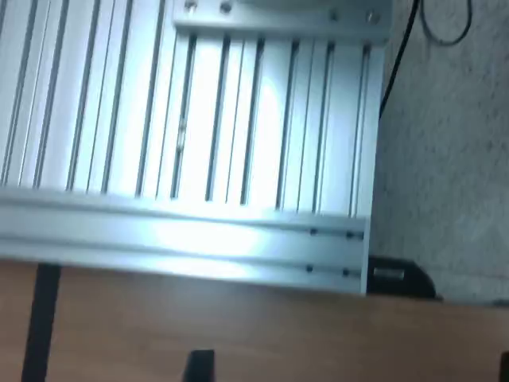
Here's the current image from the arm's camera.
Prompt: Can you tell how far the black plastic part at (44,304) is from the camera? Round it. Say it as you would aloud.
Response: eighteen inches

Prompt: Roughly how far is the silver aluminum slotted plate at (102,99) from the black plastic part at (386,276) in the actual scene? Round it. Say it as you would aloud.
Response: twenty inches

